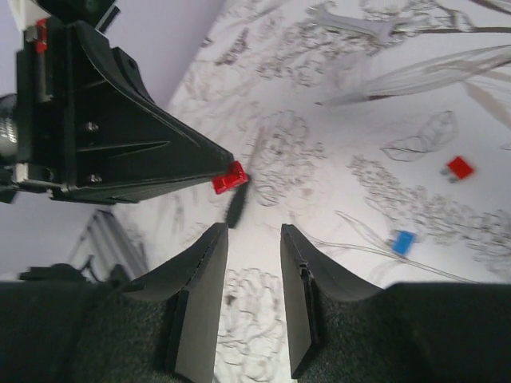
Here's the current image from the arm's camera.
Operator: Should the jaws be shifted right to match up with the blue fuse at (403, 242)?
Robot: Yep
Operator: How far forward is the blue fuse at (403, 242), measured from the fingertips along where the gripper points? No need to be exact.
Robot: 2 inches
Operator: Question for the scene: gripper goes 2.6 inches ahead in its facing direction — is the red blade fuse at (236, 177) still beyond it?
Robot: Nope
Operator: Sighting down the gripper, is the red blade fuse at (236, 177) within 0.7 inches of that line?
Robot: Yep
